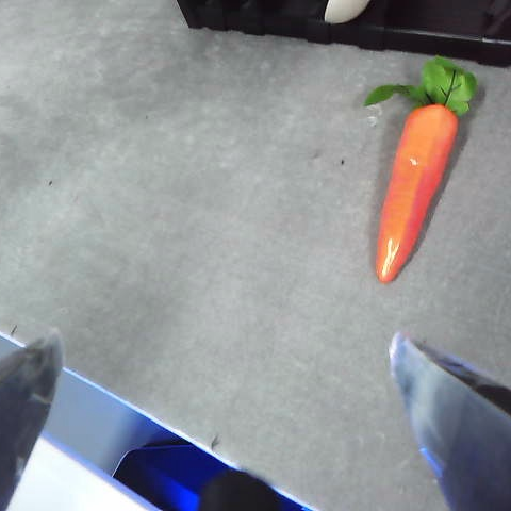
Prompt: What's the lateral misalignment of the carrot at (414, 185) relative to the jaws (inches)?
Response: About 5.3 inches to the right, I think.

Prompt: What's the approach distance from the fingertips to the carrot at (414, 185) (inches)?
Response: Still 9.2 inches.

